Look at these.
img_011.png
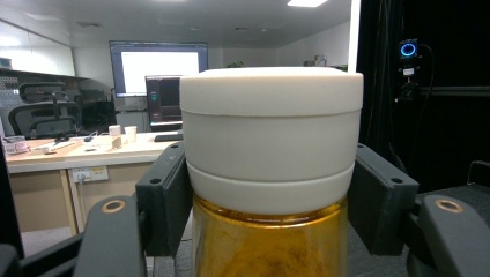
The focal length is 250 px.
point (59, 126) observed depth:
2.06 m
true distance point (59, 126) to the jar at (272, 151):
2.53 m
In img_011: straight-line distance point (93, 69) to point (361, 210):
5.51 m
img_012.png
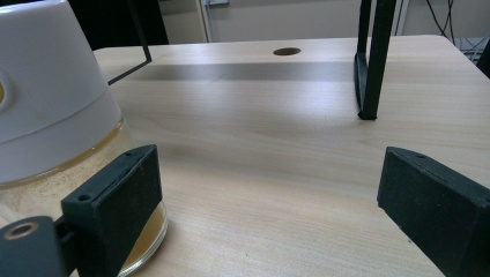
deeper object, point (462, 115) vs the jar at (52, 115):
point (462, 115)
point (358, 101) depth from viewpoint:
0.33 m
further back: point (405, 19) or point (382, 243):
point (405, 19)
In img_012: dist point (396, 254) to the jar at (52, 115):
0.21 m
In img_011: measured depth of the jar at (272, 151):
0.06 m
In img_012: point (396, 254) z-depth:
0.16 m
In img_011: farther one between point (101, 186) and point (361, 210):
point (101, 186)
